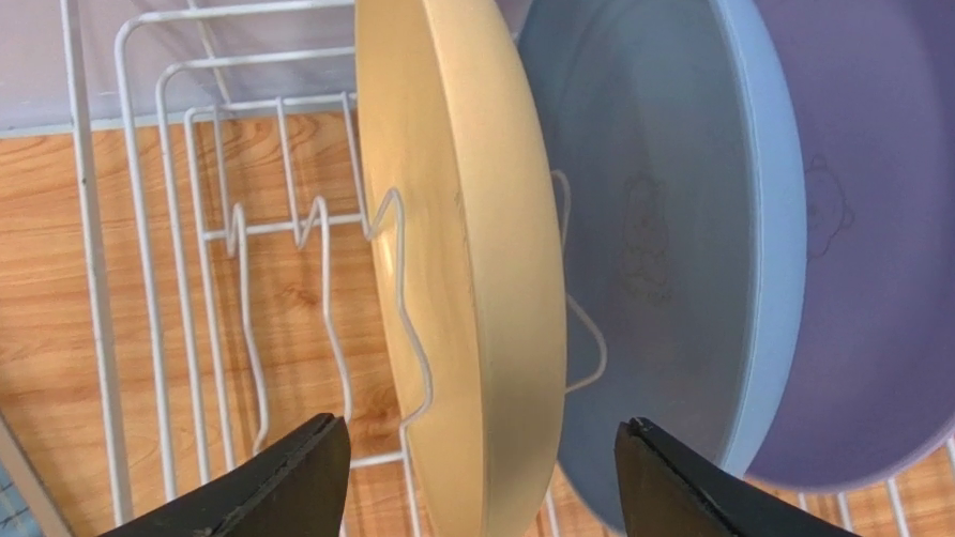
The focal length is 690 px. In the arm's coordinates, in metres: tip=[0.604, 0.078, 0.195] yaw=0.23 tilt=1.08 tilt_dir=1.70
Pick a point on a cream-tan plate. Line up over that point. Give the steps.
Cream-tan plate: pixel (457, 110)
Going straight down, the gripper lands at: (476, 429)
Offset right in the image: about -0.007 m
Offset up in the image: about 0.058 m
Image right, in the arm's axes = (cos(yaw), sin(yaw)) = (cos(0.23), sin(0.23)) = (0.974, 0.228)
Image up, in the arm's axes = (-sin(yaw), cos(yaw)) = (-0.228, 0.974)
Move = offset right * image right + offset up * image up = -0.007 * (0.974, 0.228) + 0.058 * (-0.228, 0.974) = (-0.020, 0.055) m
Target = tip + move = (0.604, 0.078) + (-0.020, 0.055) = (0.584, 0.133) m
Distance to move = sqrt((-0.020)^2 + 0.055^2) = 0.059 m
Already lined up (within 0.02 m)? 0.059 >= 0.02, so no
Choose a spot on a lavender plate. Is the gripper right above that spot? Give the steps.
Lavender plate: pixel (913, 60)
Going straight down, the gripper lands at: (476, 429)
Offset right in the image: about 0.127 m
Offset up in the image: about 0.105 m
Image right, in the arm's axes = (cos(yaw), sin(yaw)) = (cos(0.23), sin(0.23)) = (0.974, 0.228)
Image up, in the arm's axes = (-sin(yaw), cos(yaw)) = (-0.228, 0.974)
Move = offset right * image right + offset up * image up = 0.127 * (0.974, 0.228) + 0.105 * (-0.228, 0.974) = (0.100, 0.131) m
Target = tip + move = (0.604, 0.078) + (0.100, 0.131) = (0.704, 0.209) m
Distance to move = sqrt(0.100^2 + 0.131^2) = 0.165 m
Lined up (within 0.02 m)? 0.165 >= 0.02, so no
